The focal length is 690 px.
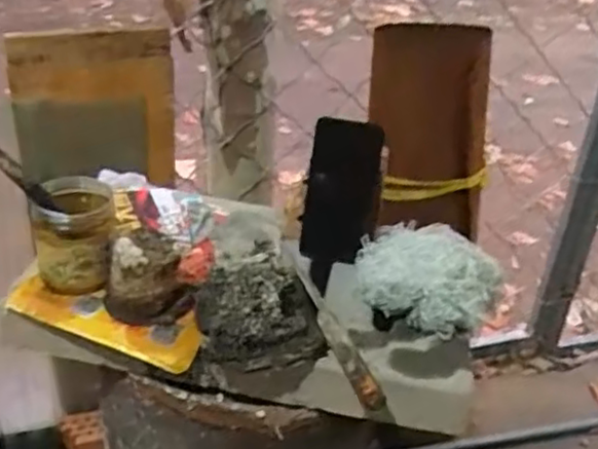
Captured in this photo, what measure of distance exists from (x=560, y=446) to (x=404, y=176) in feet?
2.754

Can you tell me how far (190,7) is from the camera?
4.344 ft

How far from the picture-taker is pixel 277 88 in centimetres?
146.7

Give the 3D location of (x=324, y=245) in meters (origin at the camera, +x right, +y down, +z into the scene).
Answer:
(0.030, 0.025, 0.838)

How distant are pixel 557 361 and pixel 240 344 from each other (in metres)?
1.663

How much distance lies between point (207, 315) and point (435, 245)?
0.846 ft

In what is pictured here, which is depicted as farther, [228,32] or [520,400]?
[520,400]

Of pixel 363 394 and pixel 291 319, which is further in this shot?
pixel 291 319

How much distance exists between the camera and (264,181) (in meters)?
1.569

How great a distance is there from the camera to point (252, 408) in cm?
68.8

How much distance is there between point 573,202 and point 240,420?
4.823 ft

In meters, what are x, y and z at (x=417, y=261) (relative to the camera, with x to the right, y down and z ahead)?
(0.122, 0.038, 0.720)

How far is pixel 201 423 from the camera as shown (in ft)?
2.295

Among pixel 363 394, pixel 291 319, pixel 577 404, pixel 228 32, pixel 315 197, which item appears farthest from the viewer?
pixel 577 404

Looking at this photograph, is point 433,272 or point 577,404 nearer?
point 433,272

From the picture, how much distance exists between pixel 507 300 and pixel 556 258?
0.340m

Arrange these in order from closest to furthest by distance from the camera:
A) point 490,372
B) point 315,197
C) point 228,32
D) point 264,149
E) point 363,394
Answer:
point 363,394, point 315,197, point 228,32, point 264,149, point 490,372

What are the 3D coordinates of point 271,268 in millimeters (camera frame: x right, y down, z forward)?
(-28, 45, 704)

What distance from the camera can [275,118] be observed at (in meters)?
1.482

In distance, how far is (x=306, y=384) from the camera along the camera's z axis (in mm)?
681

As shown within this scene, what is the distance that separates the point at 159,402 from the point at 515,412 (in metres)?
1.392

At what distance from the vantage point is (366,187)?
2.612ft

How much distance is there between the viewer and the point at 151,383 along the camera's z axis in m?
0.706
